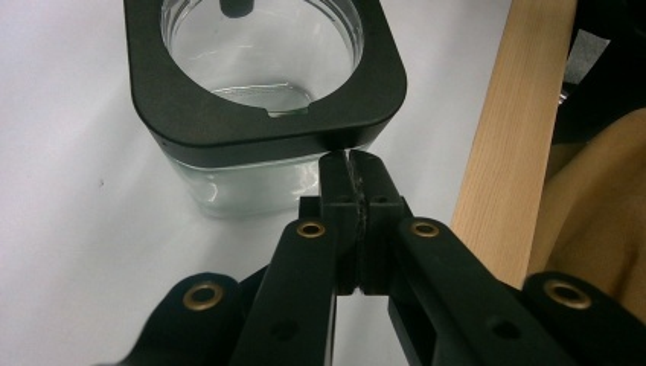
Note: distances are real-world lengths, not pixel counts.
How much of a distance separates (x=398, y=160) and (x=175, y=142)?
0.438 feet

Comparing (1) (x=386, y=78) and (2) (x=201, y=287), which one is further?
(1) (x=386, y=78)

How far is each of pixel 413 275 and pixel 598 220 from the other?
0.697ft

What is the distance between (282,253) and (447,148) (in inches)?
6.15

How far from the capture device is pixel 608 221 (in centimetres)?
20.4

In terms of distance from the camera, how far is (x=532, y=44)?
26.2 centimetres

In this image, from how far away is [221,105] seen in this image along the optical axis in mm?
83

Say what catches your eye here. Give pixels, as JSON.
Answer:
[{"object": "clear glass jar", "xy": [252, 162]}]

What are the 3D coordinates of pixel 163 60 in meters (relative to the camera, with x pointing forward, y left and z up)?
(0.086, 0.041, 0.032)

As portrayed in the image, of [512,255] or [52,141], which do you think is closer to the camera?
[52,141]

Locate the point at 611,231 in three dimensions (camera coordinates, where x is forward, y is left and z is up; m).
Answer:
(0.200, -0.176, -0.029)

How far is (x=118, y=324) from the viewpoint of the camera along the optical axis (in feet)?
0.438

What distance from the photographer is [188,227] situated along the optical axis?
152 mm

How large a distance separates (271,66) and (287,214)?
86 millimetres

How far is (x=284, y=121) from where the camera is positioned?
0.085 meters

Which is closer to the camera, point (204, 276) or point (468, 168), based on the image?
point (204, 276)

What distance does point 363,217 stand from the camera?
81 mm

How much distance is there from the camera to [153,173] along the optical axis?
0.514 feet
